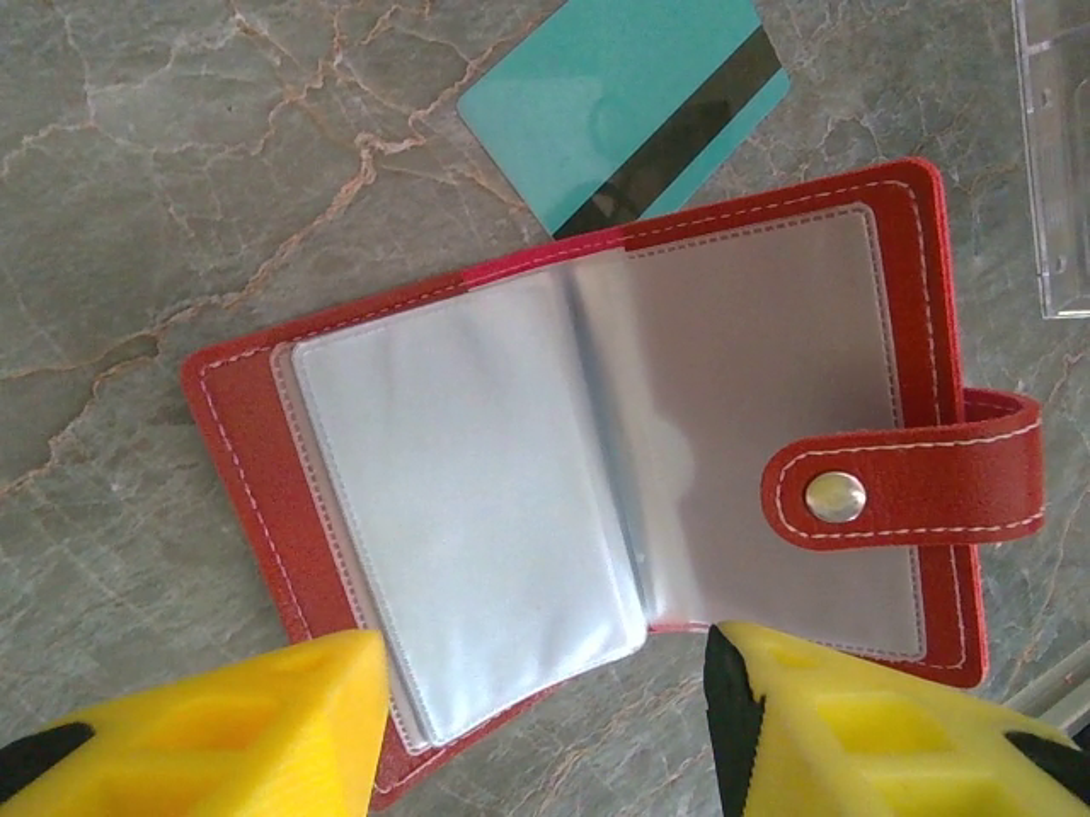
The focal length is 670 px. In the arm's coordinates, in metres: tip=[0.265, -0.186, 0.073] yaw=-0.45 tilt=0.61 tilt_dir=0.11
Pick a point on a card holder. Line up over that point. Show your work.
Card holder: pixel (511, 460)
Going straight down, the gripper lands at: (418, 548)
Offset right in the picture ≈ 0.021 m
Offset up in the picture ≈ 0.017 m
Picture right, in the arm's axes = (cos(yaw), sin(yaw)) = (cos(-0.45), sin(-0.45)) = (0.900, -0.435)
Picture up, in the arm's axes = (-sin(yaw), cos(yaw)) = (0.435, 0.900)
Move = offset right * picture right + offset up * picture up = 0.021 * (0.900, -0.435) + 0.017 * (0.435, 0.900) = (0.026, 0.006) m
Goal = tip + move = (0.265, -0.186) + (0.026, 0.006) = (0.291, -0.180) m
Distance to move = sqrt(0.026^2 + 0.006^2) = 0.027 m
Lined up already (within 0.02 m)? 0.027 >= 0.02, so no
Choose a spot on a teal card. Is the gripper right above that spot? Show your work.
Teal card: pixel (596, 94)
Going straight down, the gripper lands at: (418, 548)
Offset right in the picture ≈ 0.049 m
Offset up in the picture ≈ 0.098 m
Picture right, in the arm's axes = (cos(yaw), sin(yaw)) = (cos(-0.45), sin(-0.45)) = (0.900, -0.435)
Picture up, in the arm's axes = (-sin(yaw), cos(yaw)) = (0.435, 0.900)
Move = offset right * picture right + offset up * picture up = 0.049 * (0.900, -0.435) + 0.098 * (0.435, 0.900) = (0.087, 0.067) m
Goal = tip + move = (0.265, -0.186) + (0.087, 0.067) = (0.352, -0.119) m
Distance to move = sqrt(0.087^2 + 0.067^2) = 0.110 m
Lined up (within 0.02 m)? 0.110 >= 0.02, so no
